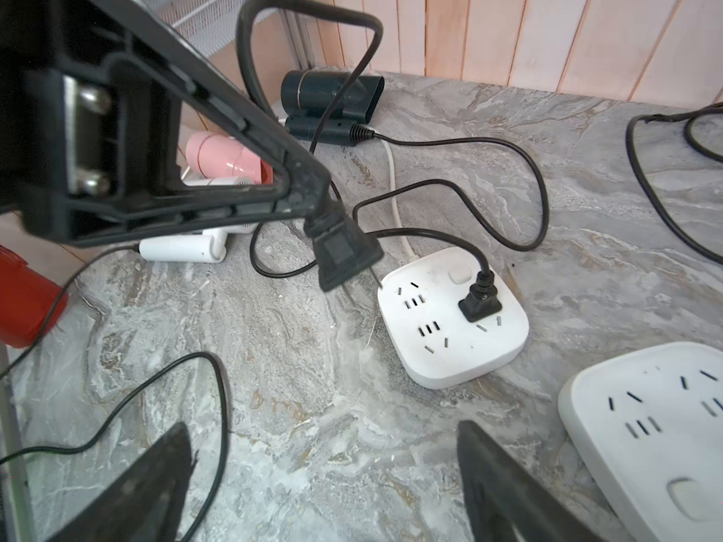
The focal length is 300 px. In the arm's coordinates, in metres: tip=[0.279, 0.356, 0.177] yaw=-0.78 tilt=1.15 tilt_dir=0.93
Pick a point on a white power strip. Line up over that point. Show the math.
White power strip: pixel (425, 356)
Where the gripper would land: (391, 488)
Offset right in the picture ≈ 0.039 m
Offset up in the picture ≈ 0.075 m
Picture right, in the arm's axes = (cos(yaw), sin(yaw)) = (cos(-0.78), sin(-0.78)) = (0.711, -0.703)
Picture up, in the arm's axes = (-sin(yaw), cos(yaw)) = (0.703, 0.711)
Move = offset right × picture right + offset up × picture up = 0.039 × (0.711, -0.703) + 0.075 × (0.703, 0.711) = (0.080, 0.026) m
Target = tip + move = (0.279, 0.356) + (0.080, 0.026) = (0.359, 0.382) m
Length of the move = √(0.080² + 0.026²) = 0.084 m
Lined up before moving (within 0.02 m)? 0.084 ≥ 0.02, so no
